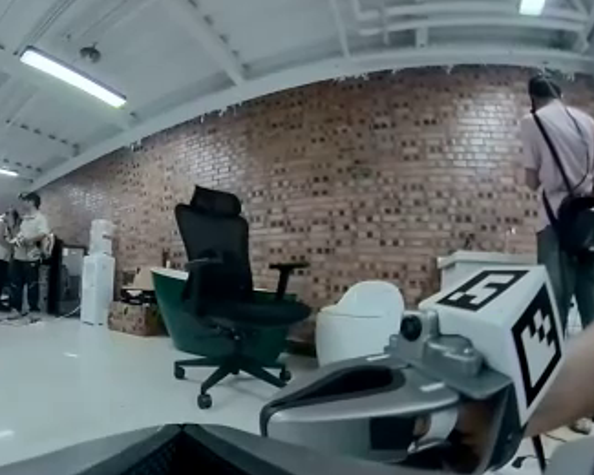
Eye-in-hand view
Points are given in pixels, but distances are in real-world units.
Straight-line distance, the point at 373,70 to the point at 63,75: 2.81 m.
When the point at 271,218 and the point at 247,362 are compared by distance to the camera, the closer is the point at 247,362.
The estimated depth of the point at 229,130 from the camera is 2.84 m.
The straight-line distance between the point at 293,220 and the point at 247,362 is 1.45 m.
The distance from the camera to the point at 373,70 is 2.57 m.
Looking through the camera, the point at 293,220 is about 2.49 m away.
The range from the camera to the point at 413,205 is 2.29 m.
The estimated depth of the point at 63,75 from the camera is 1.85 m.
